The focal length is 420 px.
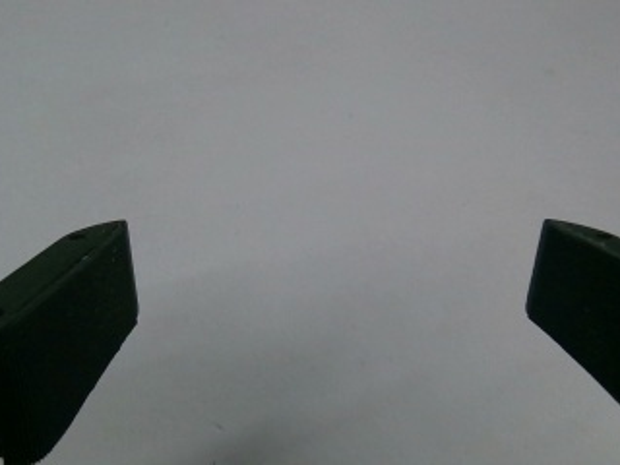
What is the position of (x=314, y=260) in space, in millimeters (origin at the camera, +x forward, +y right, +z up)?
(170, 2, -11)

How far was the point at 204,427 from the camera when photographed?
12.9 centimetres

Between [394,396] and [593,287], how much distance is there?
0.264 feet

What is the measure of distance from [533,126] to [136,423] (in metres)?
0.249

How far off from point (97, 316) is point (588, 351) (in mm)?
94

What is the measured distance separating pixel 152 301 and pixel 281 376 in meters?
0.054

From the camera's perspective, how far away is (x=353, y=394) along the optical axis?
0.141 meters

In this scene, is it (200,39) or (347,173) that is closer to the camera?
(347,173)

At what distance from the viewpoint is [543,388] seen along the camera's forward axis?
0.496ft

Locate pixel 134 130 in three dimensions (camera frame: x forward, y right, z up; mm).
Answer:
(202, -85, 49)

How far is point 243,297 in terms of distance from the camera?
15.7 cm

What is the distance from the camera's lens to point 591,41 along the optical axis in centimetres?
32.7

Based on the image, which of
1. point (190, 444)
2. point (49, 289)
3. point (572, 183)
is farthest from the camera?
point (572, 183)

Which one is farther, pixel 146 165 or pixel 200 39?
pixel 200 39

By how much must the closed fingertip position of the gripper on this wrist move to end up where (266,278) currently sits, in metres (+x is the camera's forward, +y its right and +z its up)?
(0.051, -0.025, -0.016)

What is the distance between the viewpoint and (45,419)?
0.206ft

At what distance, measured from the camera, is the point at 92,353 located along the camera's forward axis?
74mm

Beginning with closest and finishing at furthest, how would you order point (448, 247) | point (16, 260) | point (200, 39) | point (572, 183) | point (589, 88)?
1. point (16, 260)
2. point (448, 247)
3. point (572, 183)
4. point (200, 39)
5. point (589, 88)

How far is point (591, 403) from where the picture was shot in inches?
5.91

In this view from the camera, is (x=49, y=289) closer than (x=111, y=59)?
Yes

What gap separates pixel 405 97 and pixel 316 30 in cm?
8.5

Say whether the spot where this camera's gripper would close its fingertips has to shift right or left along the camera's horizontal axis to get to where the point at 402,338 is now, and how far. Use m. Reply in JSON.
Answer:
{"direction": "right", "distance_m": 0.026}

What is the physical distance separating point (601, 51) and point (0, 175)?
398 millimetres

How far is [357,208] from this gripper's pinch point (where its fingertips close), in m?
0.080

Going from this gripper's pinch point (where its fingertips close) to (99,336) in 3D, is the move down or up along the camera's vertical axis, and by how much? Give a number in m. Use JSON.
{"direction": "down", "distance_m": 0.017}

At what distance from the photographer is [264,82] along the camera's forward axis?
23.9 centimetres

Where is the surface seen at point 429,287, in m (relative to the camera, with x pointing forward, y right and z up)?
(0.169, 0.048, -0.022)
